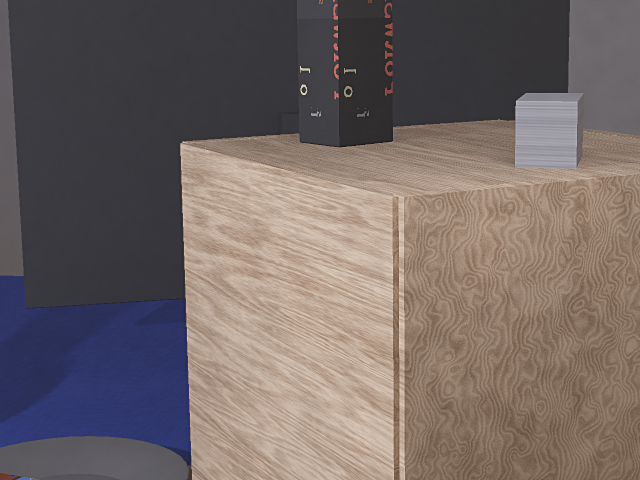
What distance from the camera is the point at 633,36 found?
11.682ft

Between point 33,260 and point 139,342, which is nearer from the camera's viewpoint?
point 33,260

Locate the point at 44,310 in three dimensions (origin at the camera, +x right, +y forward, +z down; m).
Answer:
(-0.358, 1.698, 0.092)

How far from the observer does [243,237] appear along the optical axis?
2.648 ft

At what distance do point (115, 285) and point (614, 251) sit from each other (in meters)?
0.740

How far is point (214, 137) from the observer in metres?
1.337

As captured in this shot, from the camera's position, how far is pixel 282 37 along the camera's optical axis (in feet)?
4.376

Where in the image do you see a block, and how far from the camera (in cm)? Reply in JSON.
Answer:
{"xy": [549, 130], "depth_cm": 73.0}

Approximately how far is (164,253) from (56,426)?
21.6 cm

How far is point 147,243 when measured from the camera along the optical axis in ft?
4.404

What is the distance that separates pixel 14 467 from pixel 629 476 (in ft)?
1.860

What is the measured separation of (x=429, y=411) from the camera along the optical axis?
2.176ft

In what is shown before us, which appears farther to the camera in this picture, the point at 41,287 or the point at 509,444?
the point at 41,287

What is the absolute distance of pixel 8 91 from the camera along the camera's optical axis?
15.346ft

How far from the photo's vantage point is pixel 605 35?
3607 millimetres

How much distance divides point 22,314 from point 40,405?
39.6cm

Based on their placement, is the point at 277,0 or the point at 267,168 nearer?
the point at 267,168

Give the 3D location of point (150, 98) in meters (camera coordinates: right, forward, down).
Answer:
(-0.171, 1.317, -0.143)
